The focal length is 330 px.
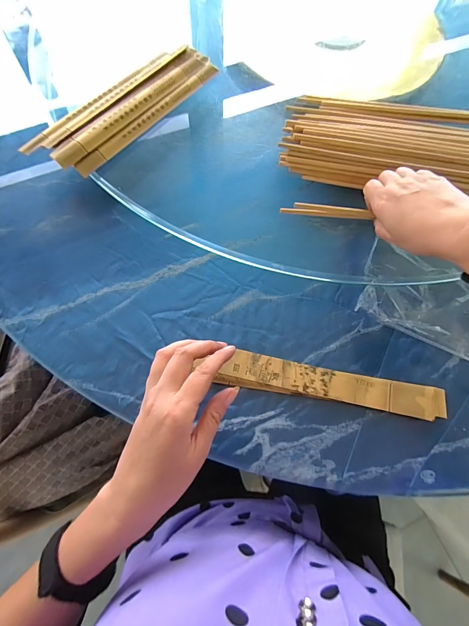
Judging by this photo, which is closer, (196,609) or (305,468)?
(196,609)

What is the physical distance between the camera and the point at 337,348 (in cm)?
38.2

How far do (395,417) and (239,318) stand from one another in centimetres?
20.0

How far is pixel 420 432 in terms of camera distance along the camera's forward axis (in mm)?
349

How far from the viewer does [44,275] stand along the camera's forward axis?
398 millimetres

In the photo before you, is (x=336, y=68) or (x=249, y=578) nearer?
(x=249, y=578)

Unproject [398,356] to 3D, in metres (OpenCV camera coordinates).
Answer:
(0.190, 0.051, 0.381)

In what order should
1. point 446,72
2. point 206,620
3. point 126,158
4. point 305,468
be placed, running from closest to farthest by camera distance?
point 206,620 < point 305,468 < point 126,158 < point 446,72

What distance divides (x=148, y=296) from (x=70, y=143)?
0.208 m

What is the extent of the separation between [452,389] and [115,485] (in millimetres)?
360

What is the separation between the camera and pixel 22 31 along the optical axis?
0.600m

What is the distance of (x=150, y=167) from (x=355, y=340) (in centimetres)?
34.1

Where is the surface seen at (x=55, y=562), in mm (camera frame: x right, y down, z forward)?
(-147, 206, 272)

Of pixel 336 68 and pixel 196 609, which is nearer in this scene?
pixel 196 609

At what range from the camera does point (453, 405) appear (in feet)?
1.193

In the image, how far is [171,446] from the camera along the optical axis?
24.9cm

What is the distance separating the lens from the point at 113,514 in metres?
0.253

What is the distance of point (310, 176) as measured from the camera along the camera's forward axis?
41.8cm

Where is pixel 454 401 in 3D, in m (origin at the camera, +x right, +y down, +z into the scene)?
(0.244, 0.098, 0.366)

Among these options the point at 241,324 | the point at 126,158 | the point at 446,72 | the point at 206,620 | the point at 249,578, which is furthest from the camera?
the point at 446,72

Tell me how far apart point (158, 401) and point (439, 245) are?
0.273 meters

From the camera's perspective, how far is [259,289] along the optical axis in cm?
40.6

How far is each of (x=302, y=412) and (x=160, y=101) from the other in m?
0.442
